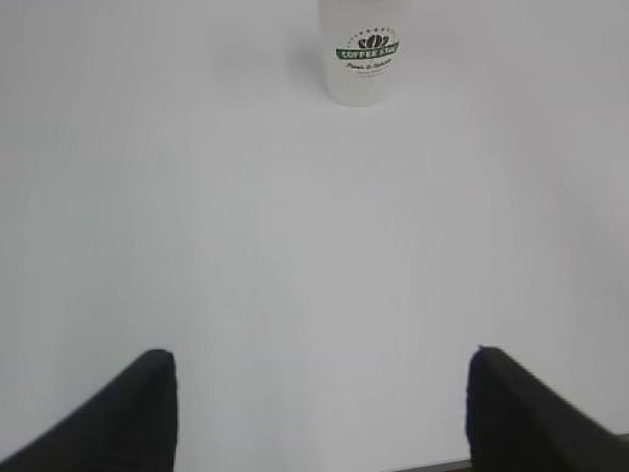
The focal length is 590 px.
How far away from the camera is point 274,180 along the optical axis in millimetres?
491

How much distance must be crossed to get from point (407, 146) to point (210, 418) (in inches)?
11.18

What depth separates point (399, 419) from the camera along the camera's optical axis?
1.197ft

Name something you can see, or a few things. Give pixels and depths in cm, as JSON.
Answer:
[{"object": "paper cup", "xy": [368, 34], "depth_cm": 47.8}]

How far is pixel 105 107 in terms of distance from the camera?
0.54 metres

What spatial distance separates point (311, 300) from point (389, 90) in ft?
0.80

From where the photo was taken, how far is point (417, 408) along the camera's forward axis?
369mm

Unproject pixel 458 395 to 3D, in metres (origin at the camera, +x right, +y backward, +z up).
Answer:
(0.090, -0.374, -0.100)

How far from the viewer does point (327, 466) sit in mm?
347

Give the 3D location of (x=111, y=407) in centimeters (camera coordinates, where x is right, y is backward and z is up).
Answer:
(-3.2, -9.3, -2.7)

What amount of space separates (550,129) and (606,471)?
501 millimetres

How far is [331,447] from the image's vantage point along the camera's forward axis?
1.162ft

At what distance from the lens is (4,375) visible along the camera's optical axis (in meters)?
0.38

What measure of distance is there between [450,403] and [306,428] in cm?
9.1

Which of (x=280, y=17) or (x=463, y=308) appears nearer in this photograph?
(x=463, y=308)

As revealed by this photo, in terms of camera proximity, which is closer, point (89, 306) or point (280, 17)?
point (89, 306)

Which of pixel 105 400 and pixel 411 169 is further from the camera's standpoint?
pixel 411 169

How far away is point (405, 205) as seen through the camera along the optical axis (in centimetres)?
47.4
